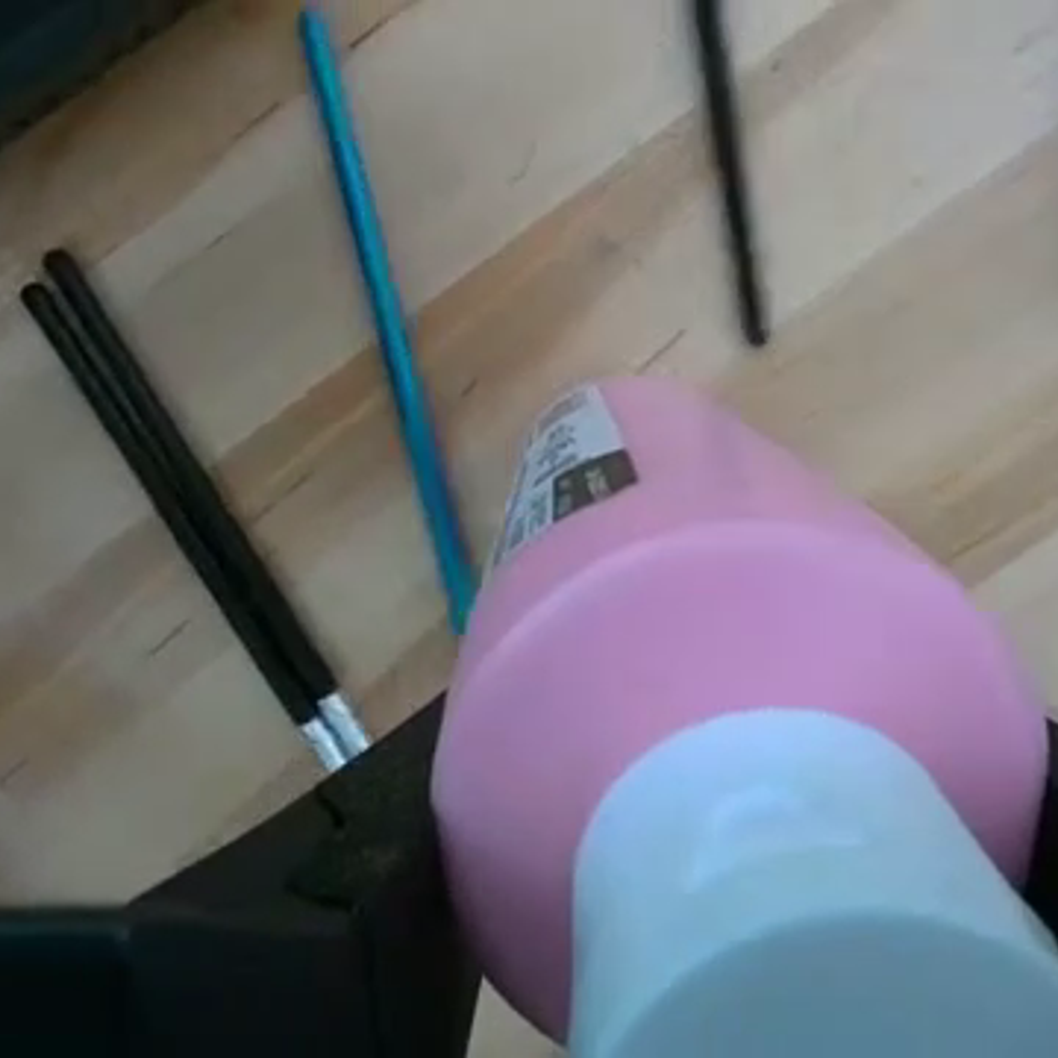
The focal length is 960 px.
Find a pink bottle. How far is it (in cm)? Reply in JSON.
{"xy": [739, 792], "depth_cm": 6.1}
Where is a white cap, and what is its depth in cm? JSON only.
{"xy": [806, 924], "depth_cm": 4.8}
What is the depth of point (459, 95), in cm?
18.6
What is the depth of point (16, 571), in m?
0.202
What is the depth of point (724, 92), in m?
0.189
